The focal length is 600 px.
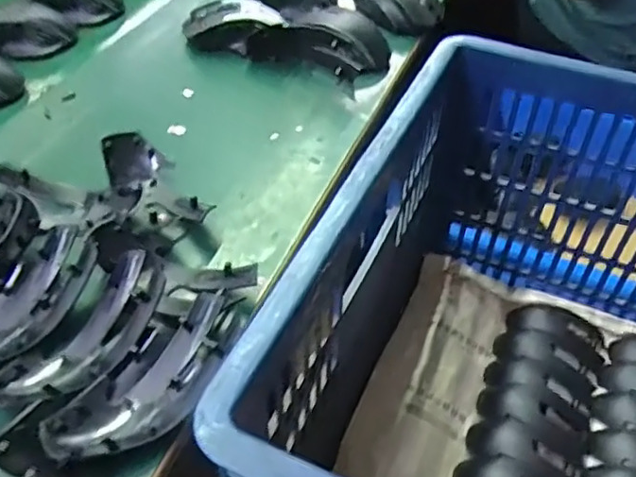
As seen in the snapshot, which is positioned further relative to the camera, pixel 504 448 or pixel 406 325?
pixel 406 325

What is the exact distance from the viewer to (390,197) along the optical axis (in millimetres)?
503

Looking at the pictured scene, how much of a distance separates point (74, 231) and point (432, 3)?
1.584 feet

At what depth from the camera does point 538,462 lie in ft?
1.91

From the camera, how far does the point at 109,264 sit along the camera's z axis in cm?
40.1

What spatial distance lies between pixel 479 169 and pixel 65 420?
1.580 ft

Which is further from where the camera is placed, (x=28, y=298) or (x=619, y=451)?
(x=619, y=451)

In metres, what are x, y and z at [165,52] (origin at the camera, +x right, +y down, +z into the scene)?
(-0.155, -0.190, 0.618)

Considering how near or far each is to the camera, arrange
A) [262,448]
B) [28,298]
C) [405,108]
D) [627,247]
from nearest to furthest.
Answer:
1. [262,448]
2. [28,298]
3. [405,108]
4. [627,247]

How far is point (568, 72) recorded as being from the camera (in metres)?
0.54

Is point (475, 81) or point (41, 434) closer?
point (41, 434)

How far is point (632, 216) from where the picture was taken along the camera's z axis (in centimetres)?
61.5

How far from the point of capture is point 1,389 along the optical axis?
35.0 cm

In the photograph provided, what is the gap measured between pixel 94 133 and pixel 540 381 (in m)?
0.52

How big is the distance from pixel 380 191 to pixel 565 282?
359 mm

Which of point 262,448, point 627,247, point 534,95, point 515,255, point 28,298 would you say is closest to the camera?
point 262,448

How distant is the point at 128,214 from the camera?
43.2 centimetres

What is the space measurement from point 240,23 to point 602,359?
556 mm

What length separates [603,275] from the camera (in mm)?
669

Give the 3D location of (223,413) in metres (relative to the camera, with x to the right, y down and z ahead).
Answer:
(-0.047, 0.087, 0.299)

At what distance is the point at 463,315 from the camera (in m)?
0.71

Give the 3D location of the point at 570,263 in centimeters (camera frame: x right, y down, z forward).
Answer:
(29.2, 2.8, 67.8)

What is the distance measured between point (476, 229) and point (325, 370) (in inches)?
12.83
